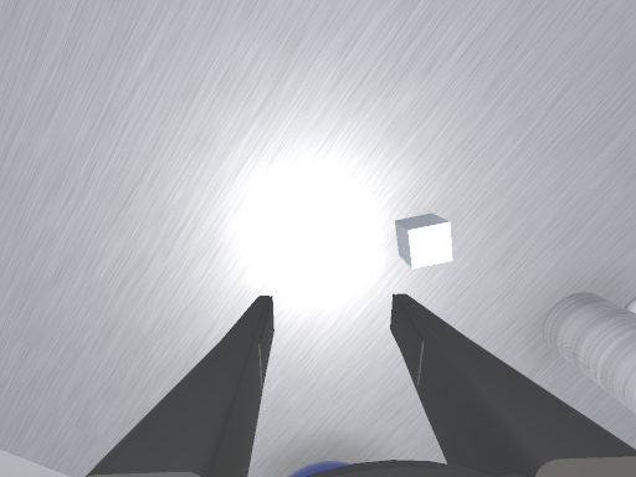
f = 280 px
Prompt: distance from camera to the cube at 424,240? No need to be exact.
Response: About 228 mm

Prompt: distance from camera to the surface at 507,152? No need to be exact.
Response: About 245 mm

Prompt: distance from camera to the surface at 318,66? No need to be exact.
Response: About 220 mm

Prompt: distance from camera to the surface at 98,140? No need to be exact.
Response: About 228 mm

Prompt: distance from camera to the surface at 25,286? No need to be exact.
Response: About 260 mm

Prompt: distance from camera to the surface at 1,209? No need to be exact.
Response: About 239 mm

Prompt: how far away is the surface at 85,216 from the camera in this shot
No need to be exact.
Response: About 244 mm

Prompt: I'd like the distance from the camera to the surface at 15,104. No need to be exact.
Response: About 218 mm

